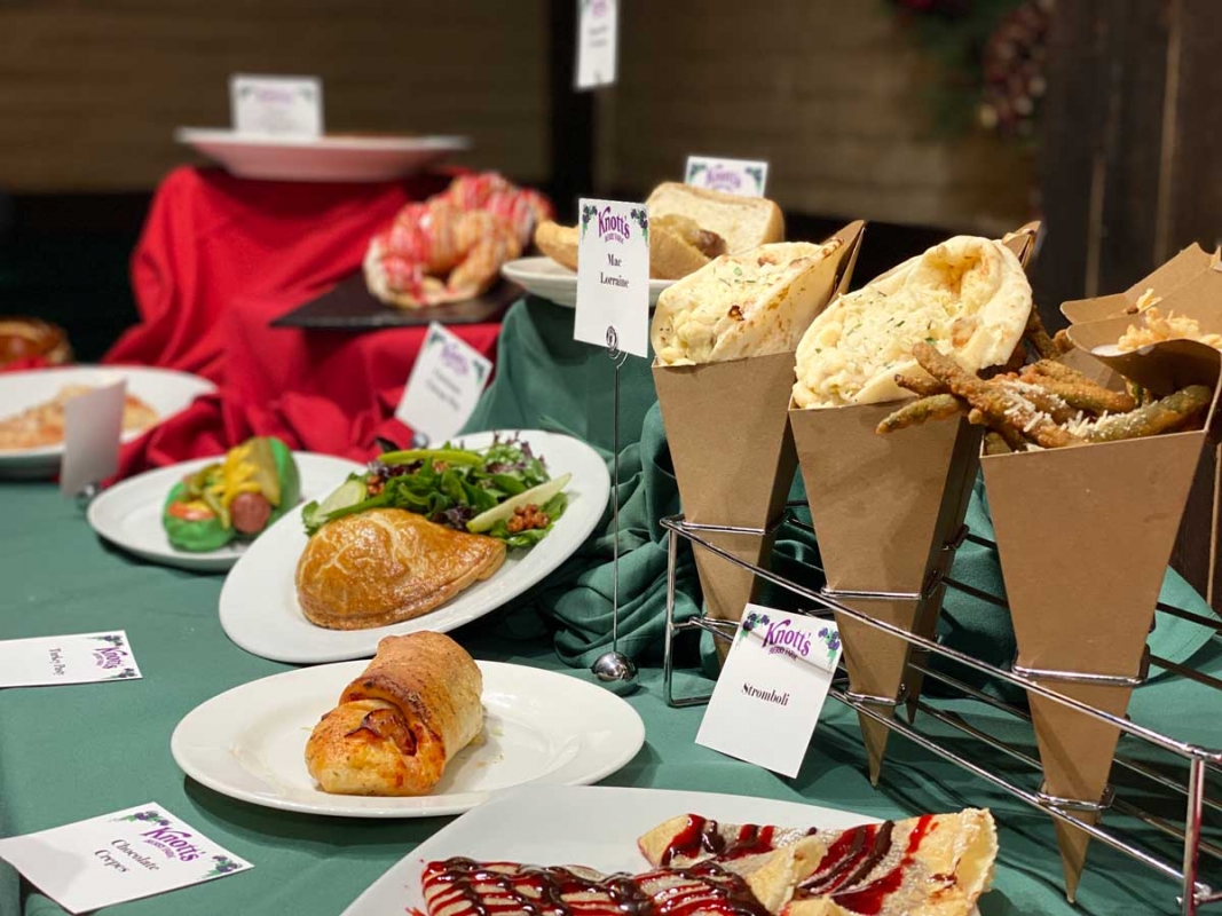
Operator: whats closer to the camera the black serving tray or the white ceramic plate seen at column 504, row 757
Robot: Going with the white ceramic plate.
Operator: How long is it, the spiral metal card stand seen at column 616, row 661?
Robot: I make the spiral metal card stand seen at column 616, row 661 about 0.21m.
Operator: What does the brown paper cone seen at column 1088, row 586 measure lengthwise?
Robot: It's 0.20m long.
